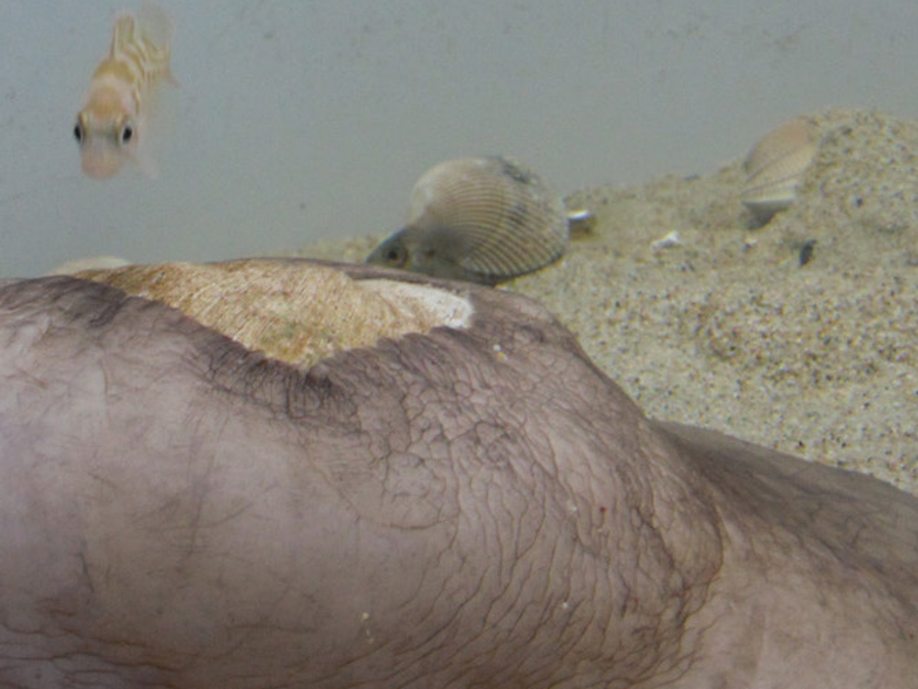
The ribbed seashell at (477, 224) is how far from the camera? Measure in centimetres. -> The distance from the camera to the ribbed seashell at (477, 224) is 47.4 centimetres.
